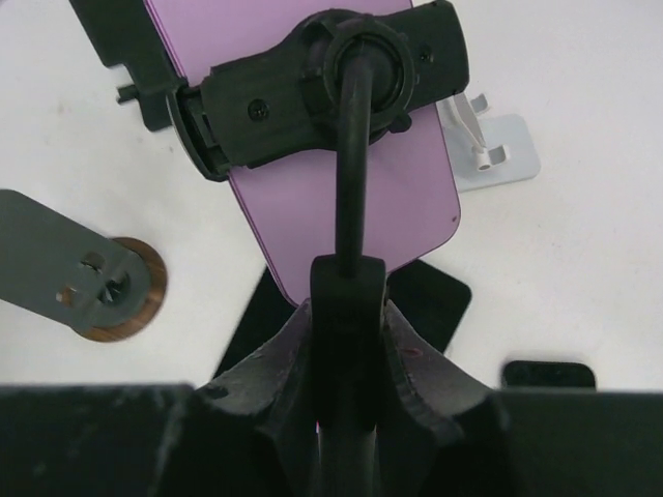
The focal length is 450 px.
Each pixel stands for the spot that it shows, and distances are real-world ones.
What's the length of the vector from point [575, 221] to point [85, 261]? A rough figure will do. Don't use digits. Sixteen inches.
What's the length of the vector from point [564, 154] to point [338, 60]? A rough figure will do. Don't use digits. Fourteen inches.
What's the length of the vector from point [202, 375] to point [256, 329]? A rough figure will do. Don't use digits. Two inches.
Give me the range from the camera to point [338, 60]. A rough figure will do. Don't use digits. Four inches.
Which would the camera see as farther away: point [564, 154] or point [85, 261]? Point [564, 154].
